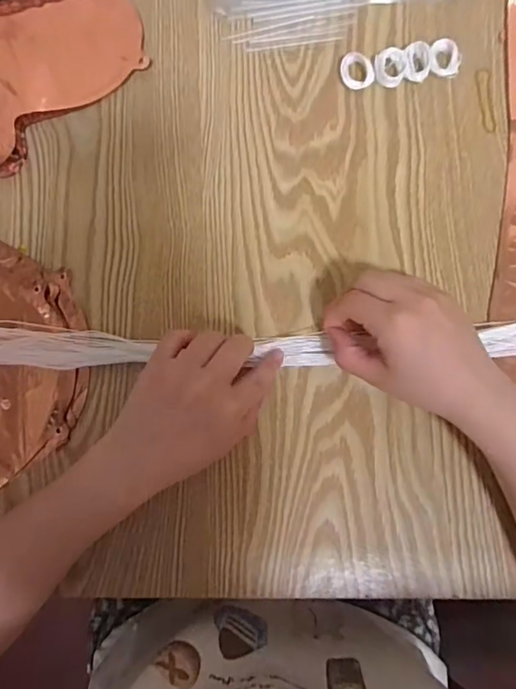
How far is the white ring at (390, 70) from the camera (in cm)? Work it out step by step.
Opposite edges: (390, 47), (390, 88)
Actual size ≈ 3.2 cm
Apparent size = 88 - 47 = 41 px
Focal length ≈ 510 px
Distance = focal length × actual size / apparent size = 510 × 3.2 / 41 = 39.8 cm
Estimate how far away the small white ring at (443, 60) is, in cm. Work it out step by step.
Opposite edges: (445, 38), (445, 78)
Actual size ≈ 3.1 cm
Apparent size = 78 - 38 = 40 px
Distance = focal length × actual size / apparent size = 510 × 3.1 / 40 = 39.5 cm
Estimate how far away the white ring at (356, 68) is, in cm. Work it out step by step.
Opposite edges: (356, 51), (356, 90)
Actual size ≈ 3.1 cm
Apparent size = 90 - 51 = 39 px
Distance = focal length × actual size / apparent size = 510 × 3.1 / 39 = 40.5 cm
